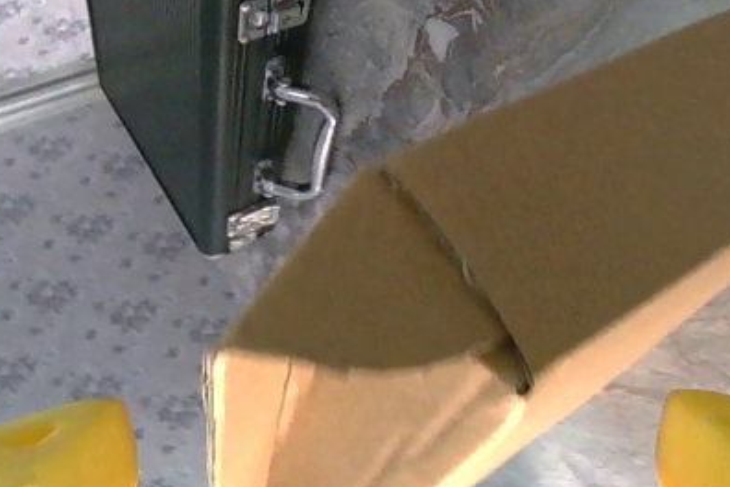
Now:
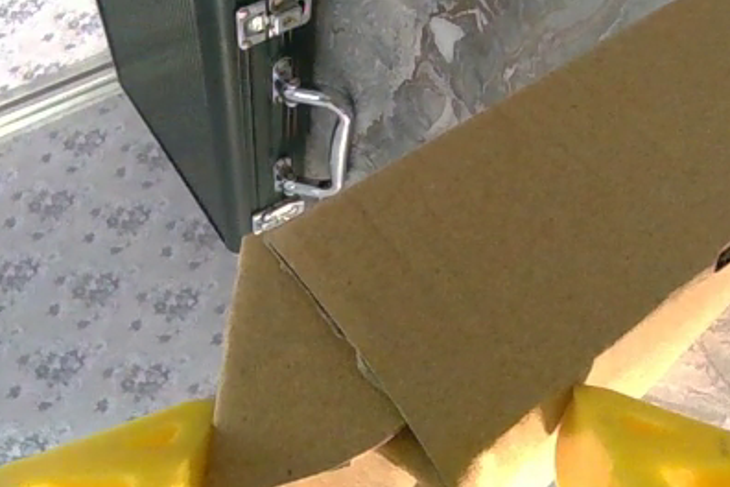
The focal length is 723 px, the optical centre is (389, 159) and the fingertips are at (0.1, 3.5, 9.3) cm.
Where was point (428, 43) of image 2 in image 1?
[422, 43]
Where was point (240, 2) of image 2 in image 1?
out of view
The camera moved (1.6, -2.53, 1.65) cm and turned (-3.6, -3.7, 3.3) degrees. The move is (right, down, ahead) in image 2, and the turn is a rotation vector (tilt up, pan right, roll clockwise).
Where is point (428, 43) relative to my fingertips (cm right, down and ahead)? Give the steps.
In image 1: (422, 43)
Lens distortion: small
Corrected for the turn = (422, 43) rotated by (3.6, 3.7, -3.3) degrees = (461, -8)
Disparity in y = -8 - 43 = -51 px
Pixels from centre = -8 - 159 = -167 px
Depth = (focal length * move down - pixels from centre * move ahead) / disparity = (723 * (-2.53) - (-167) * 1.65) / (-51) = (-1829.19 - (-275.55)) / (-51) = -1553.64 / (-51) = 30.5 cm
Right of the camera = (x - centre x) * depth / focal length = (428 - 389) * 30.5 / 723 = 1.6 cm
Down from the camera = (y - centre y) * depth / focal length = (43 - 159) * 30.5 / 723 = -4.9 cm
Offset = (right, down, depth) - fingertips = (1.6, -4.9, 30.5) - (0.1, 3.5, 9.3) = (1.5, -8.4, 21.2) cm
Would the fingertips close on that exact spot? no
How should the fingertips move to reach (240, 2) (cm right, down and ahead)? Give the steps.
In image 1: out of view, so can't triangulate
Depth: about 32.8 cm
Right of the camera = (x - centre x) * depth / focal length = (240 - 389) * 32.8 / 723 = -6.8 cm
Down from the camera = (y - centre y) * depth / focal length = (2 - 159) * 32.8 / 723 = -7.1 cm
Offset = (right, down, depth) - fingertips = (-6.8, -7.1, 32.8) - (0.1, 3.5, 9.3) = (-6.9, -10.6, 23.5) cm
Would the fingertips close on that exact spot? no
